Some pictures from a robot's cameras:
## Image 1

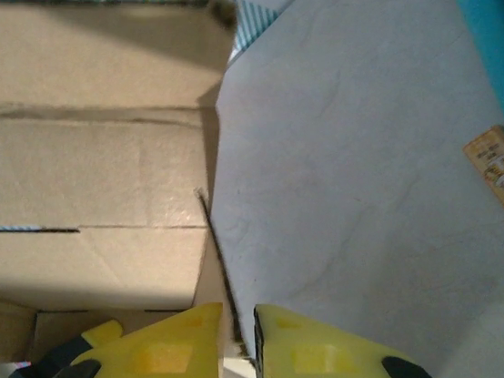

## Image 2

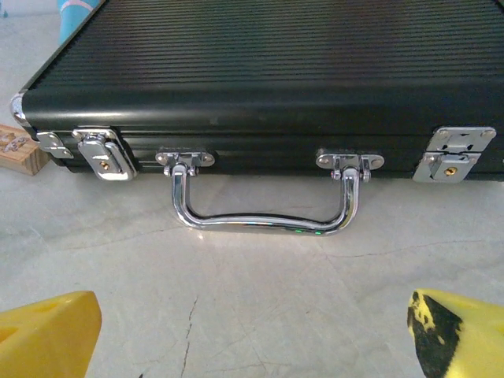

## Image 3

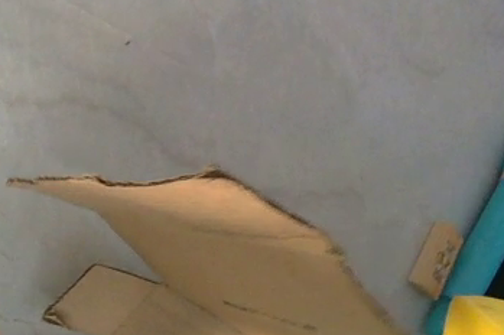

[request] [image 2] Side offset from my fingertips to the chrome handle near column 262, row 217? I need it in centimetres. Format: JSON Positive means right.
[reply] {"right_cm": 0.6}
